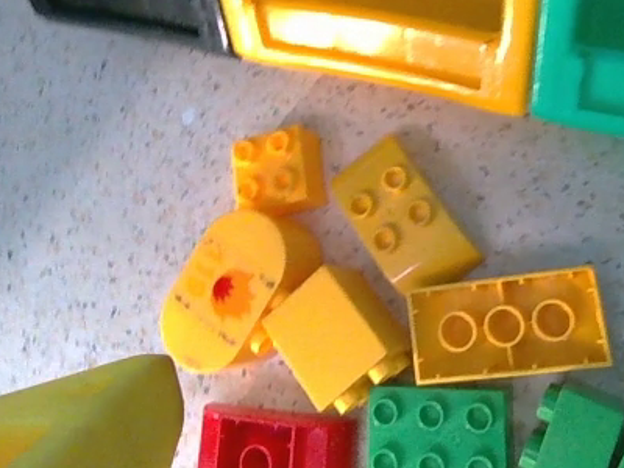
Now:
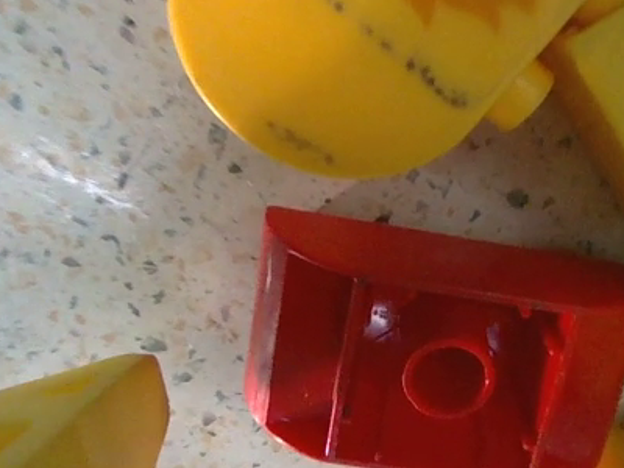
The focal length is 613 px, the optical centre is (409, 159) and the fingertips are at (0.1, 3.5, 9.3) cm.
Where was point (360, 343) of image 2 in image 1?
[221, 447]
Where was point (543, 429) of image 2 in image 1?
out of view
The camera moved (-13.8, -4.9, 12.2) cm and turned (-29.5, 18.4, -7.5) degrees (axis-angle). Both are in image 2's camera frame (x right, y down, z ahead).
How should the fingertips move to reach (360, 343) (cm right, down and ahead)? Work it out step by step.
Same point in image 1: (221, 447)
Lens distortion: small
With the camera's turn undone = (221, 447) rotated by (29.5, -18.4, 7.5) degrees = (-18, 87)
Parallax in x = -18 - 360 = -378 px
Pixels from centre = -18 - 409 = -427 px
Depth = (focal length · move right - pixels from centre · move ahead) / parallax = (613 · (-13.8) - (-427) · 12.2) / (-378) = (-8459.4 - (-5209.4)) / (-378) = -3250 / (-378) = 8.6 cm
Right of the camera = (x - centre x) · depth / focal length = (360 - 409) · 8.6 / 613 = -0.7 cm
Down from the camera = (y - centre y) · depth / focal length = (343 - 159) · 8.6 / 613 = 2.6 cm
Offset = (right, down, depth) - fingertips = (-0.7, 2.6, 8.6) - (0.1, 3.5, 9.3) = (-0.8, -0.9, -0.7) cm
Between the fingers? maybe
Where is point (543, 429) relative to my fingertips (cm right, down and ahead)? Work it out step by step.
Same point in image 1: out of view, so can't triangulate
Estimated depth ≈ 8.8 cm
Right of the camera = (x - centre x) · depth / focal length = (543 - 409) · 8.8 / 613 = 1.9 cm
Down from the camera = (y - centre y) · depth / focal length = (429 - 159) · 8.8 / 613 = 3.9 cm
Offset = (right, down, depth) - fingertips = (1.9, 3.9, 8.8) - (0.1, 3.5, 9.3) = (1.8, 0.4, -0.5) cm
Between the fingers? yes
